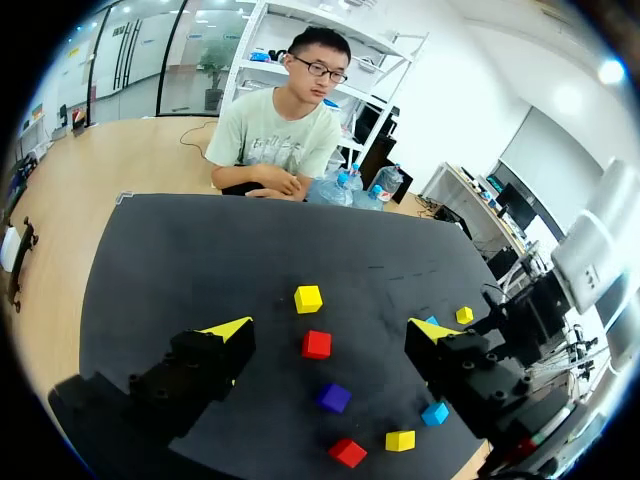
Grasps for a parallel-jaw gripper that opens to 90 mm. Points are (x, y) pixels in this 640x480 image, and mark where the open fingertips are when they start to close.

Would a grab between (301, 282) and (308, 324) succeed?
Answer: Yes

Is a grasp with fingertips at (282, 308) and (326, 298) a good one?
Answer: Yes

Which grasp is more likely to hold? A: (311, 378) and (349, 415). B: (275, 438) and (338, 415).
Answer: A

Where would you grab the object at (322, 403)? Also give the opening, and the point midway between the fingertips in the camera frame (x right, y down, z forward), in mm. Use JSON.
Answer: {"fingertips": [[311, 387], [345, 408]], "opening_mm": 54, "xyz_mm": [-1, 197, 216]}

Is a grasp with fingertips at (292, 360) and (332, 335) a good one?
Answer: Yes

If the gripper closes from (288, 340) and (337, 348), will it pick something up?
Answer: Yes

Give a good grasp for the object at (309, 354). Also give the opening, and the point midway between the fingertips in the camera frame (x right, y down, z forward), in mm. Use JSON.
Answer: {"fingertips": [[294, 344], [331, 350]], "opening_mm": 53, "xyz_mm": [-22, 139, 260]}

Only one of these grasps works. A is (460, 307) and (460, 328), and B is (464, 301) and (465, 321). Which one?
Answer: A

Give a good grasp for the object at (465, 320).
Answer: [[458, 305], [463, 330]]

